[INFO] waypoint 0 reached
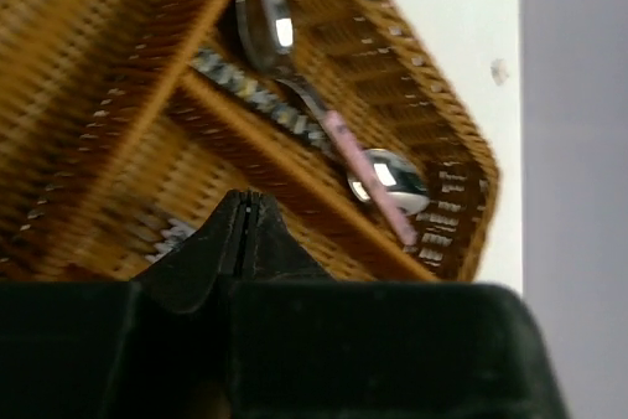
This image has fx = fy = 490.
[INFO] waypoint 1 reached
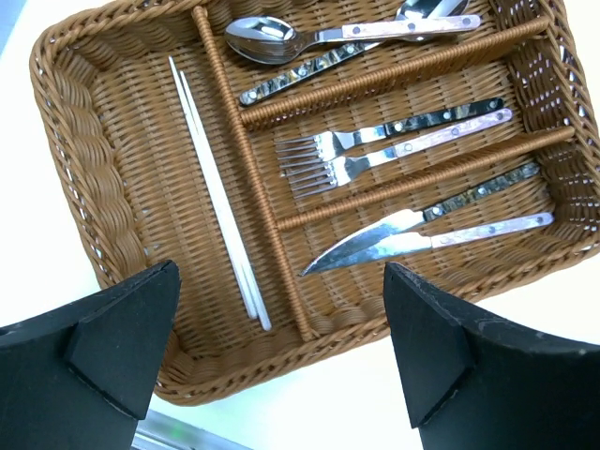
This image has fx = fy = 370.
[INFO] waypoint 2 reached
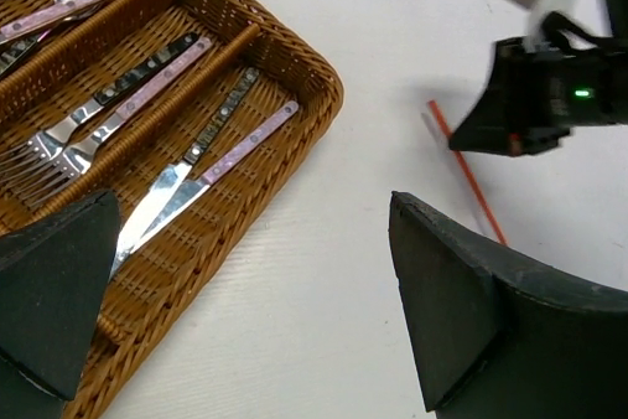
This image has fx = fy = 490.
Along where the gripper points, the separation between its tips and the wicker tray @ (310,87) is 23.9 centimetres.
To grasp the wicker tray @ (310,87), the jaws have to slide right.
